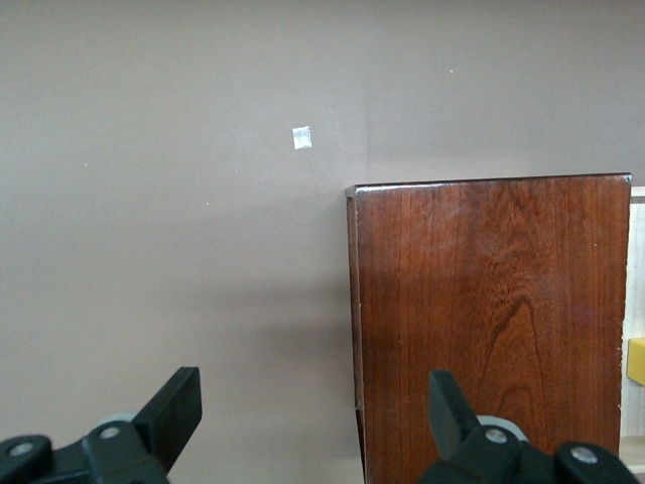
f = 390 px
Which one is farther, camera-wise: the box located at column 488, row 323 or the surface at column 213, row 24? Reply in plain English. The surface at column 213, row 24 is farther.
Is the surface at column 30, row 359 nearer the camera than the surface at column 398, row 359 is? No.
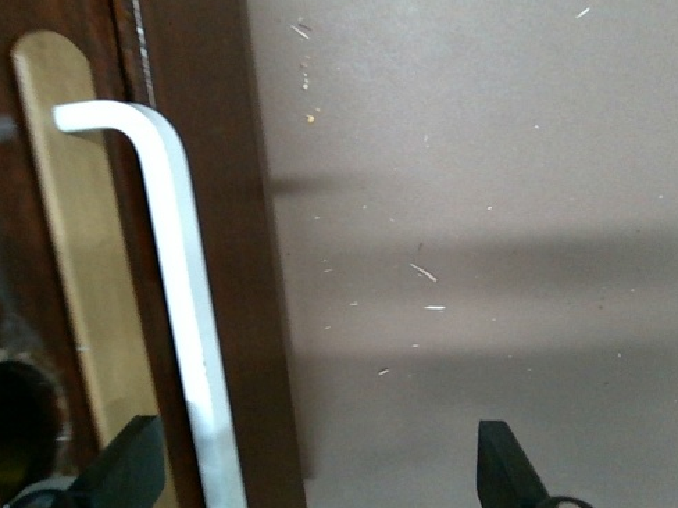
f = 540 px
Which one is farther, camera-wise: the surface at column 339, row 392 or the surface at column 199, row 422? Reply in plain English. The surface at column 339, row 392 is farther.
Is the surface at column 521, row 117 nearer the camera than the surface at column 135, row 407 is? No.
